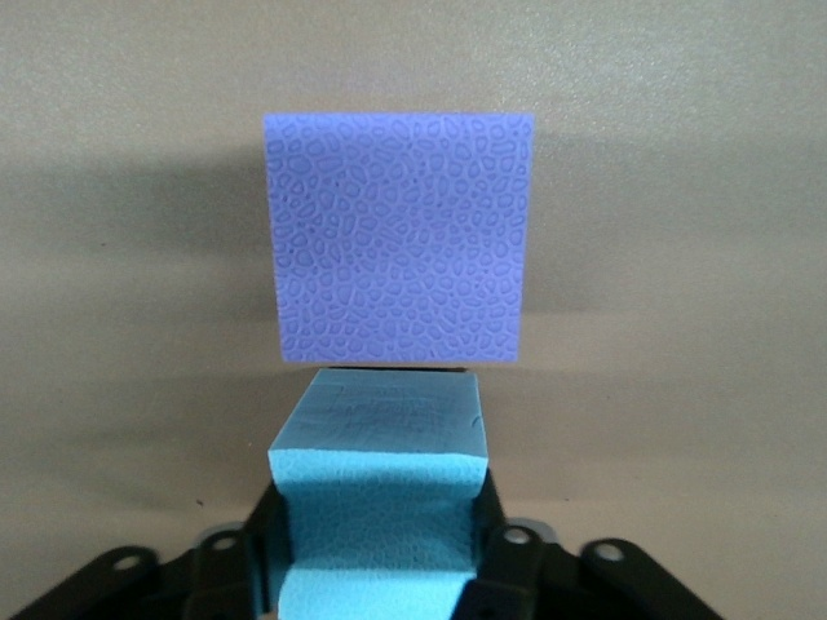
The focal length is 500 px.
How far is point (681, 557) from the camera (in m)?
0.22
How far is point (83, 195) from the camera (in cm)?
17.0
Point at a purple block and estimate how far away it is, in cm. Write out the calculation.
Pixel: (401, 209)
Edges: (273, 238), (525, 238)
Apparent size = 525 - 273 = 252 px
Real size ~ 5.7 cm
Depth = focal length * real size / apparent size = 500 * 5.7 / 252 = 11.3 cm
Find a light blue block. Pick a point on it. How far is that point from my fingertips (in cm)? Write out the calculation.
Where the fingertips would meet: pixel (383, 494), depth ~ 16.4 cm
Light blue block: pixel (380, 455), depth ~ 13.9 cm
Forward = object depth - fingertip depth = 13.9 - 16.4 = -2.5 cm
Right of the fingertips ~ 0.1 cm
Down from the fingertips ~ -2.0 cm
Straight-line distance = sqrt(forward**2 + right**2 + down**2) = sqrt((-2.5)**2 + 0.1**2 + (-2.0)**2) = 3.2 cm
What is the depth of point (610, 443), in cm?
20.2
